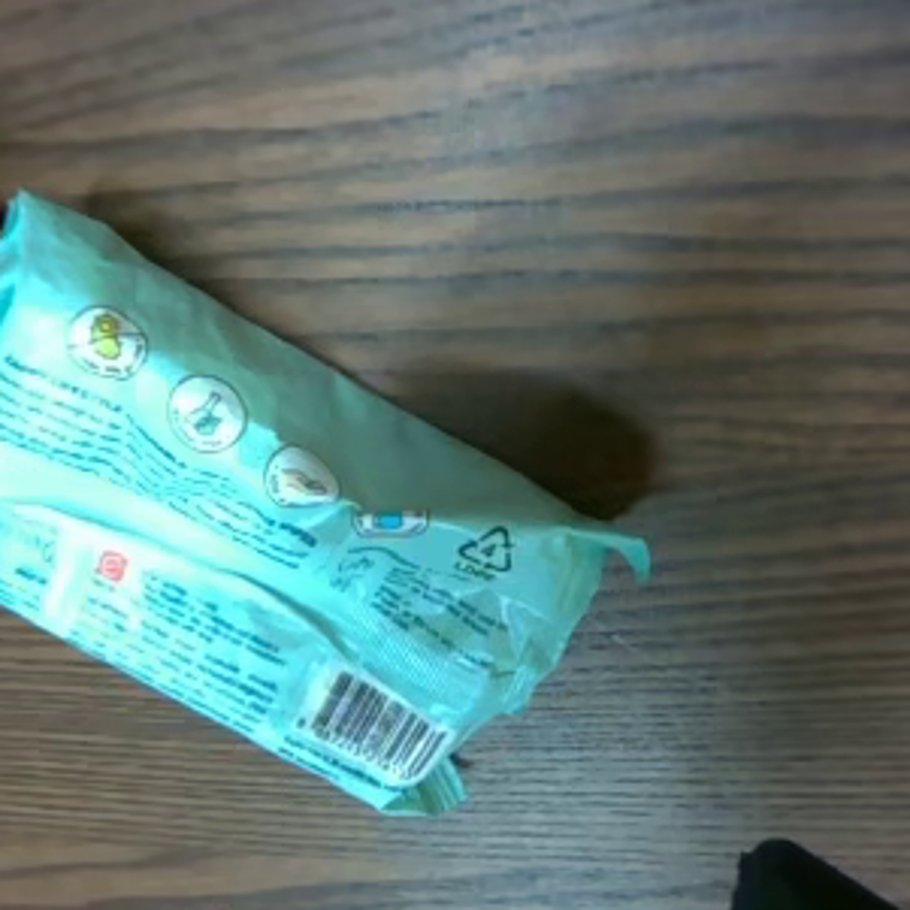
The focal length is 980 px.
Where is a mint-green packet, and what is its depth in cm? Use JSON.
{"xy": [185, 500], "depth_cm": 16.6}
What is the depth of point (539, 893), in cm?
21.6
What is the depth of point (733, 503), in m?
0.175
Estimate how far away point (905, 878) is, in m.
0.194
